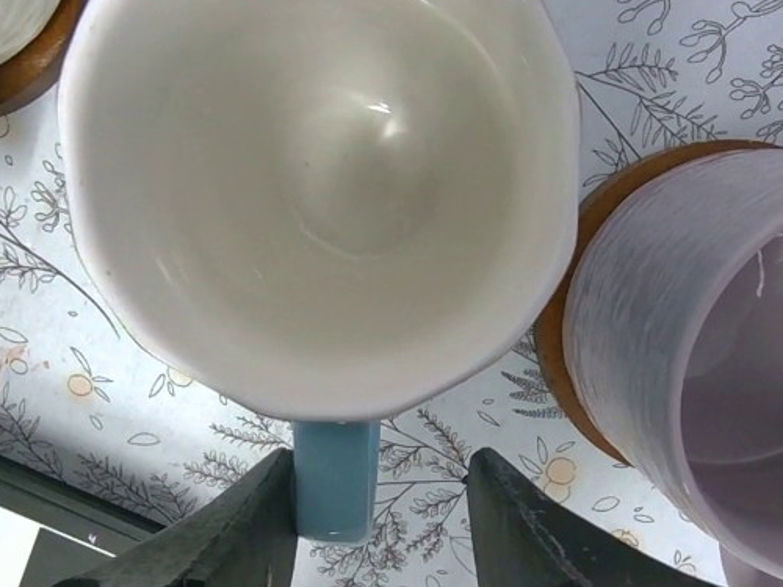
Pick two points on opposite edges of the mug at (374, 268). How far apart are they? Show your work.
Actual size ≈ 7.6 cm
Endpoints: (86, 268), (564, 268)
Apparent size = 564 − 86 = 478 px
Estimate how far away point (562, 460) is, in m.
0.243
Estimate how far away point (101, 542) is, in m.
0.232
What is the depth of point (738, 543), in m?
0.142
